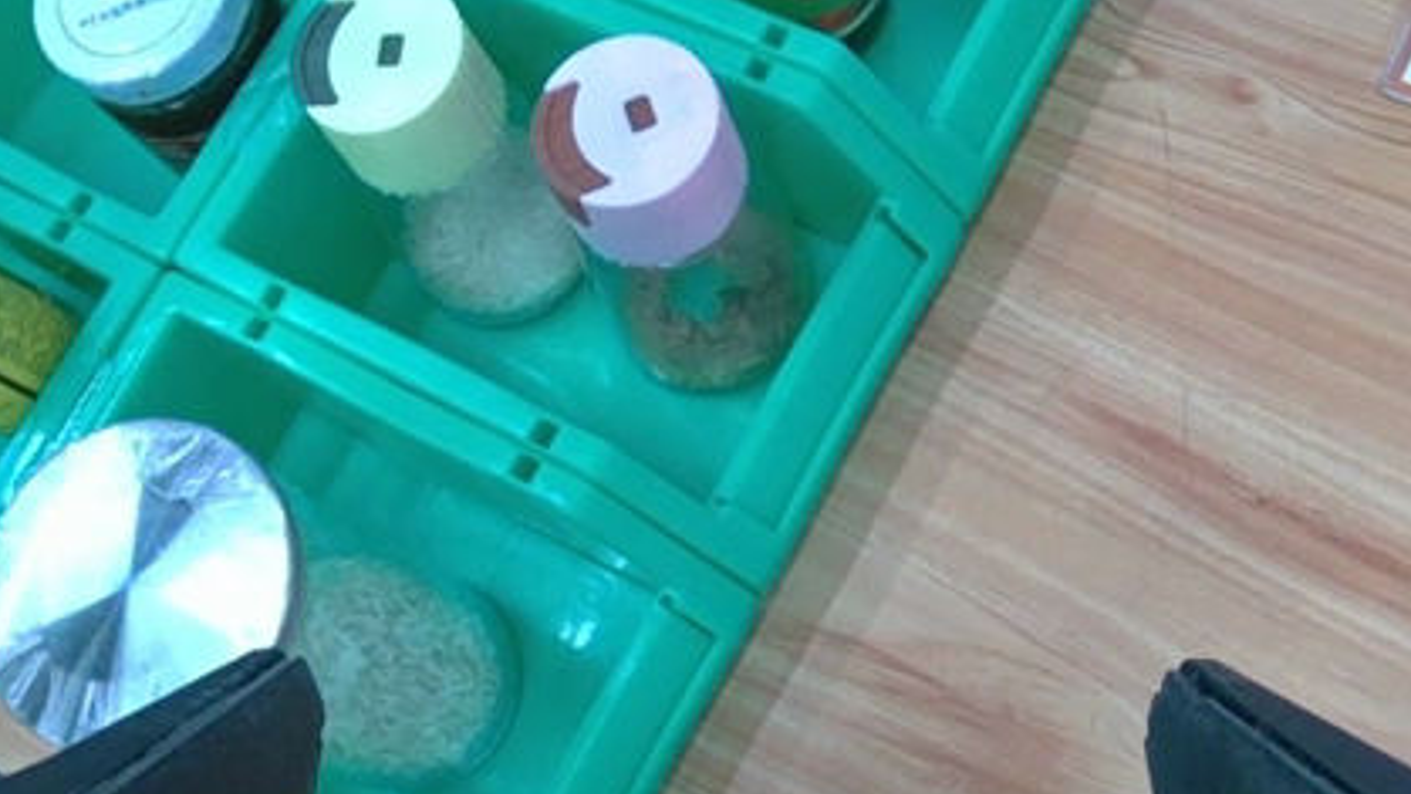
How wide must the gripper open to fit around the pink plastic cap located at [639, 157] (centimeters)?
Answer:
4.5
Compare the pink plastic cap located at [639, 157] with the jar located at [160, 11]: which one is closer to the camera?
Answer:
pink plastic cap
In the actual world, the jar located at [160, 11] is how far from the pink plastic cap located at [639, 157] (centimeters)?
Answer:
15.4
